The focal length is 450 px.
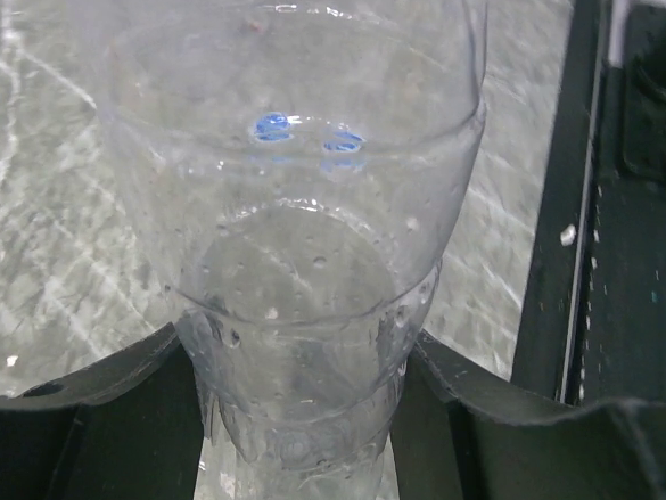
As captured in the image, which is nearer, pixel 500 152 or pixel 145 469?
pixel 145 469

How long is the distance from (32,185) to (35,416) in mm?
292

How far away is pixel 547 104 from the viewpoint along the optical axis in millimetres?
342

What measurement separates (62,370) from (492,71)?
1.188ft

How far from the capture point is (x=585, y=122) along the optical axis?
1.115 ft

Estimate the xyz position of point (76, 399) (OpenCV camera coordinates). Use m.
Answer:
(-0.041, 0.024, 0.069)

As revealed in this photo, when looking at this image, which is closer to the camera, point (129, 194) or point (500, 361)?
point (500, 361)

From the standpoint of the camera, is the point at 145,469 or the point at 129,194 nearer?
the point at 145,469

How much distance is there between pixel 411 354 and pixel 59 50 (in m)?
0.386

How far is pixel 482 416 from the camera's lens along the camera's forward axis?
0.209ft

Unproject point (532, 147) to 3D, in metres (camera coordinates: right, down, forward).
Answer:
(0.141, -0.072, 0.319)

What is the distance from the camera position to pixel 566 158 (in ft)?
1.053

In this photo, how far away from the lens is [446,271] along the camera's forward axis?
26.8 cm

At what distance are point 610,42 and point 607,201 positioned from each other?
17.1 centimetres

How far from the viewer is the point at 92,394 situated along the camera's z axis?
0.073 metres

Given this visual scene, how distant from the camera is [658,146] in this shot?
31.9cm

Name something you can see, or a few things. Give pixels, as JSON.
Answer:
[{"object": "clear bottle", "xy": [297, 213]}]

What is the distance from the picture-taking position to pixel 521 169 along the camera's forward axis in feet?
1.015
